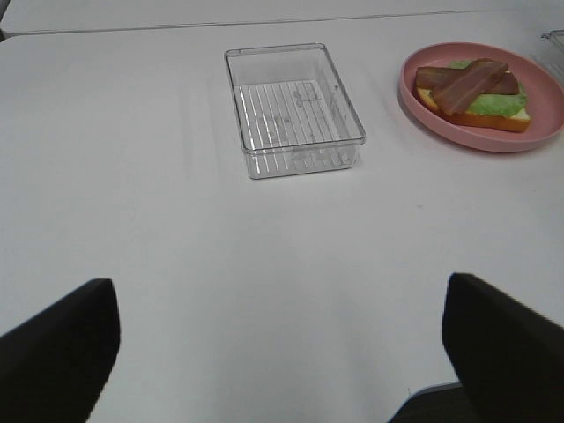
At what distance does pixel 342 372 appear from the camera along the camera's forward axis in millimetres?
352

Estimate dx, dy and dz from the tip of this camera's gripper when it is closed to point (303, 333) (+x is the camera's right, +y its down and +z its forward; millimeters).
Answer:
(20, 89, 251)

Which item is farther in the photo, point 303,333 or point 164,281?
point 164,281

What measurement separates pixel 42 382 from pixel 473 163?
0.52 metres

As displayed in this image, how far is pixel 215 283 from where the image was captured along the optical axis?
1.310 feet

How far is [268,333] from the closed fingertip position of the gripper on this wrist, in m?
0.27

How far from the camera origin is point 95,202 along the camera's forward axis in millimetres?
455

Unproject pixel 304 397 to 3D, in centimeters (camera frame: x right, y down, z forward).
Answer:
(1.9, 15.8, 33.8)

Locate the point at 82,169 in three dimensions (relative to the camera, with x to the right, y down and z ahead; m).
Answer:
(-0.218, -0.025, 0.483)

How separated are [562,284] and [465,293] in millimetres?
380

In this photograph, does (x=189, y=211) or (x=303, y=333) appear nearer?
(x=303, y=333)

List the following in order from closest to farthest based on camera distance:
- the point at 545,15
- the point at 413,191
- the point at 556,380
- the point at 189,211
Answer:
the point at 556,380, the point at 189,211, the point at 413,191, the point at 545,15

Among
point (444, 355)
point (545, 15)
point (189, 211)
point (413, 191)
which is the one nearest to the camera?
point (444, 355)

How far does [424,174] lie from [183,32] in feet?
1.39

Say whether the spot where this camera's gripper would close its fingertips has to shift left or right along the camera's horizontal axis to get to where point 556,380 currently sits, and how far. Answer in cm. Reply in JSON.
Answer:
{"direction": "right", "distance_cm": 4.9}

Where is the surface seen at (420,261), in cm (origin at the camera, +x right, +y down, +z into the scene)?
(13.7, 6.7, 42.4)

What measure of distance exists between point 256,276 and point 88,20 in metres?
0.52

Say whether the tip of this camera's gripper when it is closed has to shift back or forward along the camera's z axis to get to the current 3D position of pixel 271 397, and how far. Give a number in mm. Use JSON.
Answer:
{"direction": "forward", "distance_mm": 216}

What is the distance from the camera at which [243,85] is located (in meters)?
0.60

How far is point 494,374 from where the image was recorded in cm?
9.7

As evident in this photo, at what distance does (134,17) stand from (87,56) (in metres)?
0.12

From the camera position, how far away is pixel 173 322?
373mm

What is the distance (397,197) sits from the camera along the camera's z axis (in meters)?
0.48

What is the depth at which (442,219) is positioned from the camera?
45.9 cm

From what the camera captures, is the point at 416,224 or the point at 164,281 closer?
the point at 164,281

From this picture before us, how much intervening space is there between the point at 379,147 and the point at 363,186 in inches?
2.72

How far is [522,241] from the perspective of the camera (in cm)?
44.4
